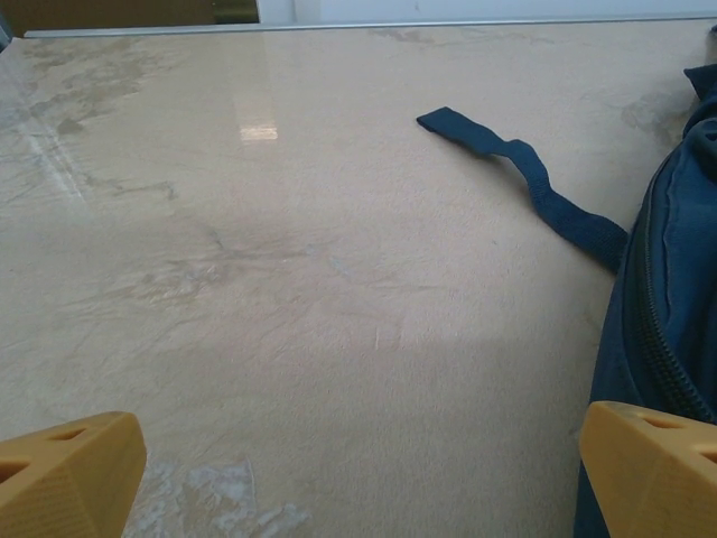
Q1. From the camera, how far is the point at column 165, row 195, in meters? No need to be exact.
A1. 0.24 meters

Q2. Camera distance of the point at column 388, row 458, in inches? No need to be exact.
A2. 6 inches

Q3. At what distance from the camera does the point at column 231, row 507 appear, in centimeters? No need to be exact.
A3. 14 centimeters

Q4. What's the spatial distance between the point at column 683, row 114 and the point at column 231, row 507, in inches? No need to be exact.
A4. 13 inches

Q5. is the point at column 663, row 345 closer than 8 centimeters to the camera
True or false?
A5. false

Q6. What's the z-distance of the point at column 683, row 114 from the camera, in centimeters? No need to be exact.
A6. 28 centimeters

